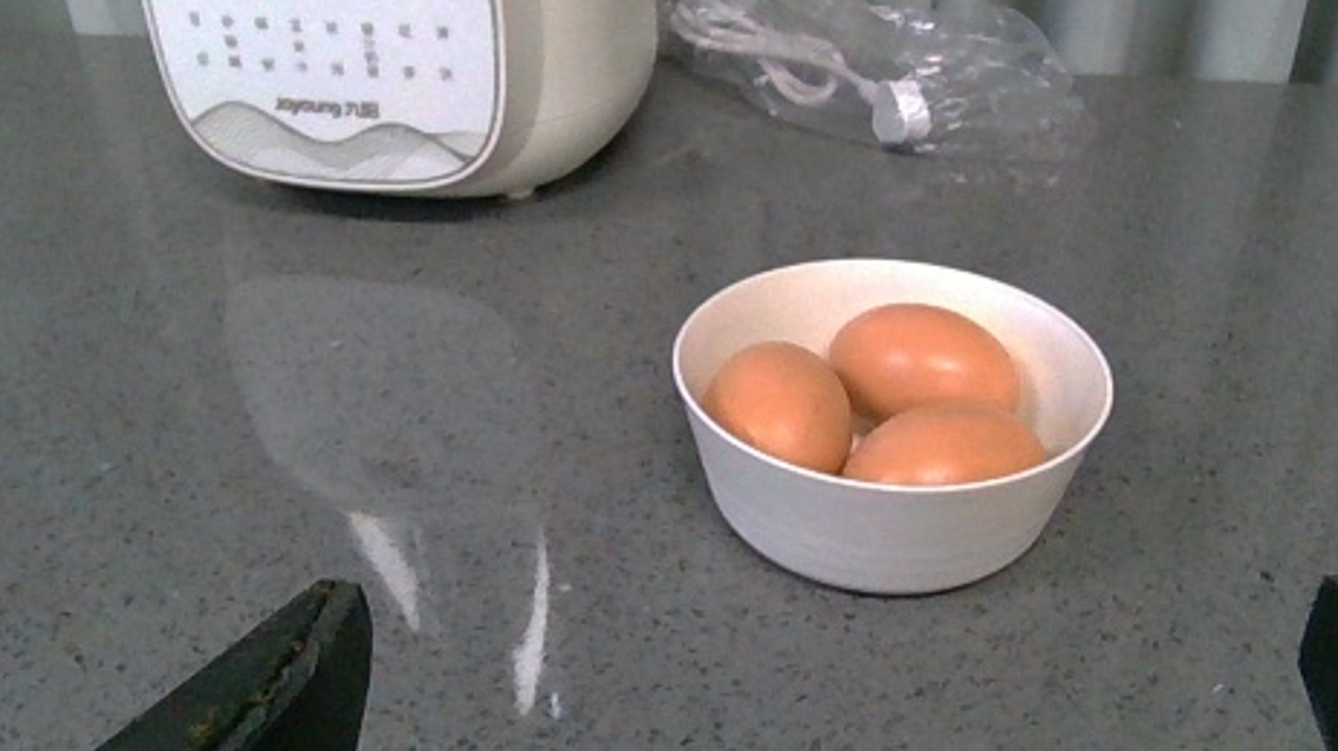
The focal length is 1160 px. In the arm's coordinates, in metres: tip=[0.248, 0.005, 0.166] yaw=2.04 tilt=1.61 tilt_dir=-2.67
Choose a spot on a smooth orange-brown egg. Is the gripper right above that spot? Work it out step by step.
Smooth orange-brown egg: pixel (903, 356)
Spot straight below the gripper: below the picture
Error right in the picture ≈ 0.042 m
Error up in the picture ≈ 0.216 m
Picture right, in the arm's axes = (cos(yaw), sin(yaw)) = (cos(2.04), sin(2.04)) = (-0.452, 0.892)
Picture up, in the arm's axes = (-sin(yaw), cos(yaw)) = (-0.892, -0.452)
Move = error right · picture right + error up · picture up = 0.042 · (-0.452, 0.892) + 0.216 · (-0.892, -0.452) = (-0.212, -0.060) m
Goal = tip + move = (0.248, 0.005) + (-0.212, -0.060) = (0.036, -0.055) m
Distance to move = √((-0.212)² + (-0.060)²) = 0.220 m
Lined up (within 0.02 m)? 0.220 ≥ 0.02, so no
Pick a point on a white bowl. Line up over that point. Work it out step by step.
White bowl: pixel (888, 541)
Spot straight below the gripper: below the picture
Error right in the picture ≈ 0.030 m
Error up in the picture ≈ 0.146 m
Picture right, in the arm's axes = (cos(yaw), sin(yaw)) = (cos(2.04), sin(2.04)) = (-0.452, 0.892)
Picture up, in the arm's axes = (-sin(yaw), cos(yaw)) = (-0.892, -0.452)
Move = error right · picture right + error up · picture up = 0.030 · (-0.452, 0.892) + 0.146 · (-0.892, -0.452) = (-0.144, -0.039) m
Goal = tip + move = (0.248, 0.005) + (-0.144, -0.039) = (0.104, -0.034) m
Distance to move = √((-0.144)² + (-0.039)²) = 0.149 m
Lined up before the move (within 0.02 m)? 0.149 ≥ 0.02, so no
